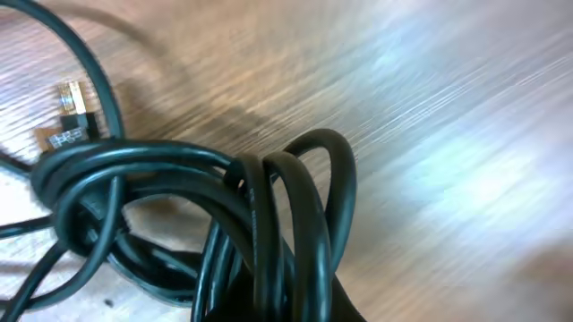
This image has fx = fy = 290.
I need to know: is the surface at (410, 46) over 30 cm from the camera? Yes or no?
no
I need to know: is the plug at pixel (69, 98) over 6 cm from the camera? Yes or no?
yes
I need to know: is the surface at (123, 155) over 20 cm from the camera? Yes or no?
no
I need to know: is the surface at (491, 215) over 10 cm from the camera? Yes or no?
yes
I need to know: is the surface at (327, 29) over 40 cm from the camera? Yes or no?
no
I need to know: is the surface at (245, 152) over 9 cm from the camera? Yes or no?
yes
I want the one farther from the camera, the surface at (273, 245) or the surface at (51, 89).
The surface at (51, 89), by depth.
